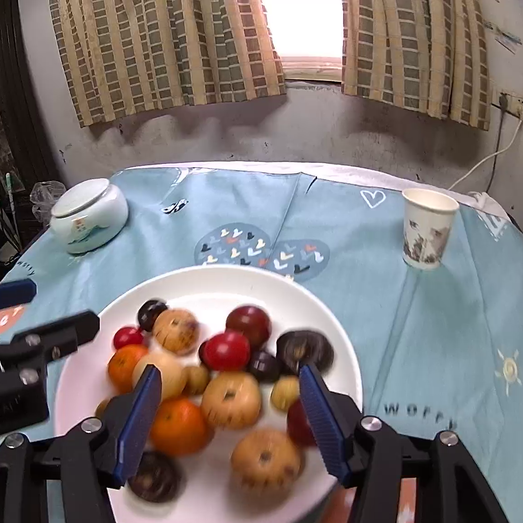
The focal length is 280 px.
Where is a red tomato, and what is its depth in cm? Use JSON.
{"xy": [226, 351], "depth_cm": 19.8}
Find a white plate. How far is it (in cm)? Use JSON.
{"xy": [211, 516], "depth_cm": 15.4}
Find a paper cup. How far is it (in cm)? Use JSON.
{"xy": [430, 211], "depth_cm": 23.1}
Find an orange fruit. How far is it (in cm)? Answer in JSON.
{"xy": [120, 367], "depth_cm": 20.9}
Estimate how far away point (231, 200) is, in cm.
43.1
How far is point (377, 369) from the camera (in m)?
0.218
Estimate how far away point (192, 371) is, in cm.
21.3
